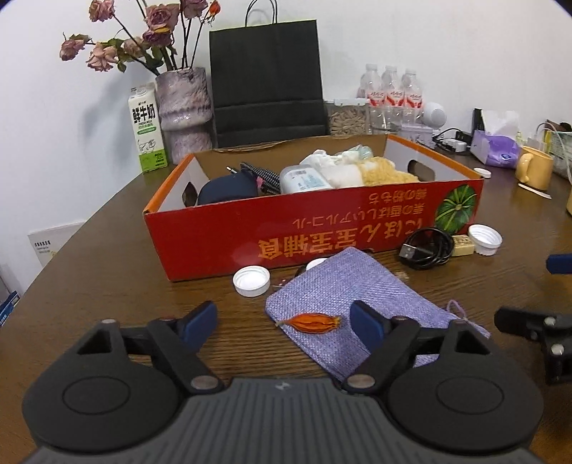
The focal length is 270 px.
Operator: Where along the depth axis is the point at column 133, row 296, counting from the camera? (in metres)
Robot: 0.220 metres
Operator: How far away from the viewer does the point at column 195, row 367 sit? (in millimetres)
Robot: 65 millimetres
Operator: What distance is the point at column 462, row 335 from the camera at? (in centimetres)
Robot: 7.9 centimetres
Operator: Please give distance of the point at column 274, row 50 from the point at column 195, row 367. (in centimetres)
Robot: 63.5 centimetres
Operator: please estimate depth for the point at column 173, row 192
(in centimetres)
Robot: 25.9 centimetres
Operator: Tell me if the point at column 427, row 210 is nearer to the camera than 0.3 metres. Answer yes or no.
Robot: Yes
